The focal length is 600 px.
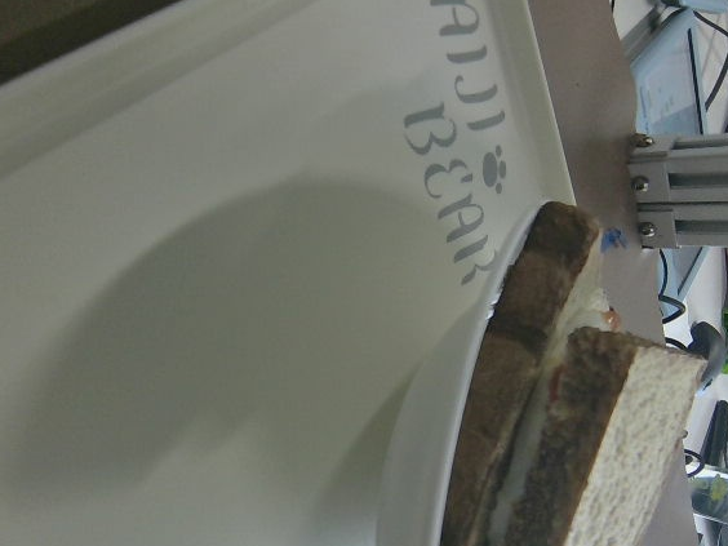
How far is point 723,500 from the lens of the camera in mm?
797

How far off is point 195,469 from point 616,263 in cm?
29.5

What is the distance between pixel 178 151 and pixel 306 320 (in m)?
0.064

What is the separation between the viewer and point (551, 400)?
13.7cm

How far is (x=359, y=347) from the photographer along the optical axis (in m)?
0.206

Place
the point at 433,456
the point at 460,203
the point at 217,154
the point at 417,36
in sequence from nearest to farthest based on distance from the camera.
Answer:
the point at 433,456 → the point at 217,154 → the point at 417,36 → the point at 460,203

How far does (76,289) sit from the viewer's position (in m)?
0.136

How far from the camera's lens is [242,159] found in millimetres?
168

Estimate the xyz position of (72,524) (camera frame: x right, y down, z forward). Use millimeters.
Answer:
(-67, 58, 137)

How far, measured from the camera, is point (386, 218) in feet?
0.697

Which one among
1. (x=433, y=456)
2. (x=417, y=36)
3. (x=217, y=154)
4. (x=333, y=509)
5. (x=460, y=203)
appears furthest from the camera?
(x=460, y=203)

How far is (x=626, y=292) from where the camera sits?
1.259 feet

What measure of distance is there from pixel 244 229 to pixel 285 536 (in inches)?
3.79

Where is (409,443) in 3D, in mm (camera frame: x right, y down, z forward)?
(12, 43, 151)

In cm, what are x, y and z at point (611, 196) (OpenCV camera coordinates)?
(14.6, -4.5, 35.7)

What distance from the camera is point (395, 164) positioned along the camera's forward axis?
215mm

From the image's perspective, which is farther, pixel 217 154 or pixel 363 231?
pixel 363 231

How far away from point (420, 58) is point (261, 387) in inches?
5.17

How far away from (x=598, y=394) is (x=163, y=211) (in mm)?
112

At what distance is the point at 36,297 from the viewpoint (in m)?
0.130

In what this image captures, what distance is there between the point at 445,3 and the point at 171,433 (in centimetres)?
18.2

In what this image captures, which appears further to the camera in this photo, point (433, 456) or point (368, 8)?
point (368, 8)

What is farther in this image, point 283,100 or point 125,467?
point 283,100
